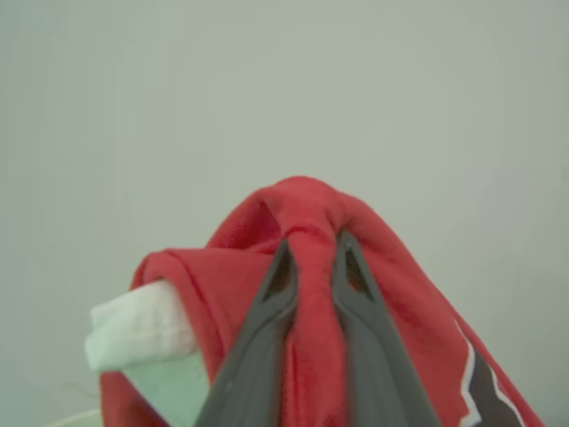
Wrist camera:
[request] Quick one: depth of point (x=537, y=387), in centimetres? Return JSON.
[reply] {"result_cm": 43.8}
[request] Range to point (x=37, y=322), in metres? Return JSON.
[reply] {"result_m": 0.546}
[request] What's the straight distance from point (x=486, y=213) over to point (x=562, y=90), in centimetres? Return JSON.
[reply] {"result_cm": 15.6}
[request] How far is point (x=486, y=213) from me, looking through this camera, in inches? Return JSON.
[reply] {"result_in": 16.8}
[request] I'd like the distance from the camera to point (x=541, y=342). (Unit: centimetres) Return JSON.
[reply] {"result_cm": 43.2}
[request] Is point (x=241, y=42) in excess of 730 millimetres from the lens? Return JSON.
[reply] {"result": false}
